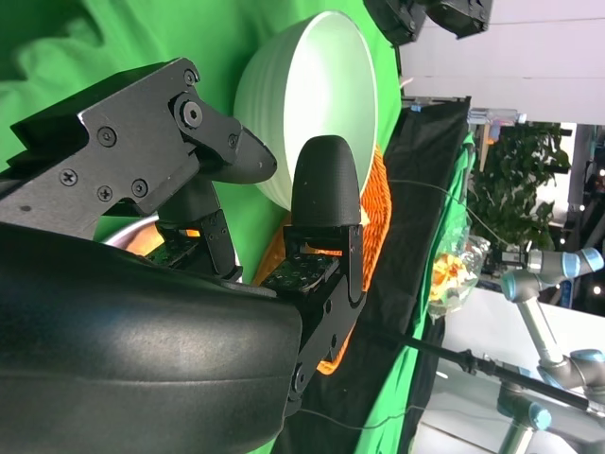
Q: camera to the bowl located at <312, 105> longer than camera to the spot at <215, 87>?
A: yes
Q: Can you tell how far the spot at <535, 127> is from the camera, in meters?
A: ~4.240 meters
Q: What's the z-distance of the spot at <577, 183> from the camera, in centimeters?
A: ~453.1 centimeters
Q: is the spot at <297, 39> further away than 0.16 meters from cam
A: yes
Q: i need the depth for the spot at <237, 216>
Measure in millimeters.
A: ~386 millimeters
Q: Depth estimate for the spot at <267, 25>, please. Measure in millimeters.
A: ~382 millimeters
